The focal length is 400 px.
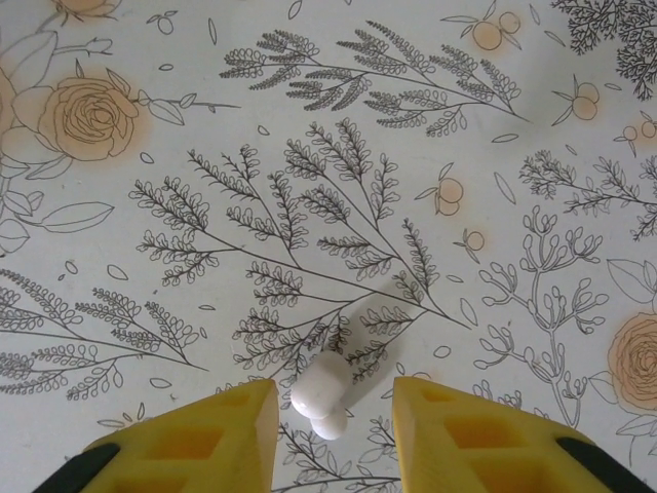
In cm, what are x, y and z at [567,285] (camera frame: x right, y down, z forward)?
(9.0, 1.5, 15.2)

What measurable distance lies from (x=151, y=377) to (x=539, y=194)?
0.150 meters

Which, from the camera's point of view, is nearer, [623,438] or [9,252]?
[9,252]

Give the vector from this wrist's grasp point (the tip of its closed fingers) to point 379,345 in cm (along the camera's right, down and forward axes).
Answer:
(1.5, -0.1, 4.5)

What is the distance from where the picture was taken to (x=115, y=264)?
124mm

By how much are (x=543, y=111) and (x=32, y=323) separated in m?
0.189

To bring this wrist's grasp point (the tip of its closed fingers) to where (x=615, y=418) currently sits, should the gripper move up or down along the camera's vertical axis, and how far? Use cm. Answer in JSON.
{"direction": "down", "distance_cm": 3.2}

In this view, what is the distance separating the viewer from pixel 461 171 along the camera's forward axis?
5.71 inches

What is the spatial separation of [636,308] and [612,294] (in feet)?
0.042

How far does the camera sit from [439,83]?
14.4 centimetres

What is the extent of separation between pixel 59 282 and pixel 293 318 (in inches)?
2.85

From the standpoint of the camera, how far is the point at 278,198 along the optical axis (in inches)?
5.24

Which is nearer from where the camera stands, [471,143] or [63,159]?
[63,159]

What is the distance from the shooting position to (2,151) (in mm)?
119

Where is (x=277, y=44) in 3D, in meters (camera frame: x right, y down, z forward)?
(-0.018, -0.068, 0.134)

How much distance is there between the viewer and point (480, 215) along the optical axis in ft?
0.479

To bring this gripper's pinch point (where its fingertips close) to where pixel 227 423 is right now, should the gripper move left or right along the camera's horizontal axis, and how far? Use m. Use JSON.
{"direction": "left", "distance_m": 0.020}

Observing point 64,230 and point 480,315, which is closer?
point 64,230

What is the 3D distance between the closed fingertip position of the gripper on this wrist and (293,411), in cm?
4.6

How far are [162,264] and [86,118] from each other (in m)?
0.051

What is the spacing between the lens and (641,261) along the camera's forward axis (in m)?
0.158

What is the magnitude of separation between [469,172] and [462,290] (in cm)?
4.3

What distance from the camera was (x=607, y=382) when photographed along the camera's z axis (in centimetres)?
15.4

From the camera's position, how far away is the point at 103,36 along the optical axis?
0.407 feet

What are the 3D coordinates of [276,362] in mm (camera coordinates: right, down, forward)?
(-18, 38, 132)
